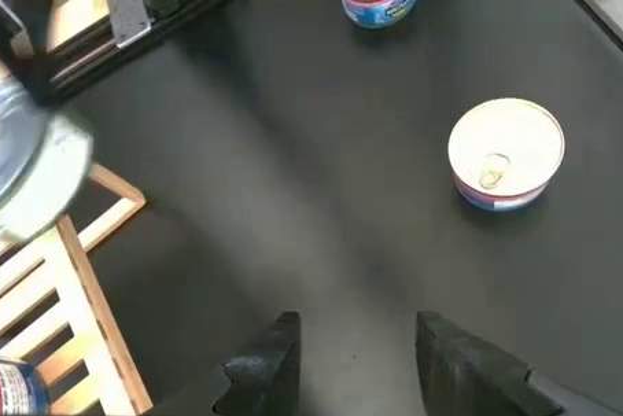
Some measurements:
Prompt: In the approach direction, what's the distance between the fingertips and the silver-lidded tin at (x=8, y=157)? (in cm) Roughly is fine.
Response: Roughly 12 cm

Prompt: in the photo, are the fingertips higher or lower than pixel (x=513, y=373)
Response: Higher

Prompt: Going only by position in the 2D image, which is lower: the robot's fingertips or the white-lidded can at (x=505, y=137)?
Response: The robot's fingertips

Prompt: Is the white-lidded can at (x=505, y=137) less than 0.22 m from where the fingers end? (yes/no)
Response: No

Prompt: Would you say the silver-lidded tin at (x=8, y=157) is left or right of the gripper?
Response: Left

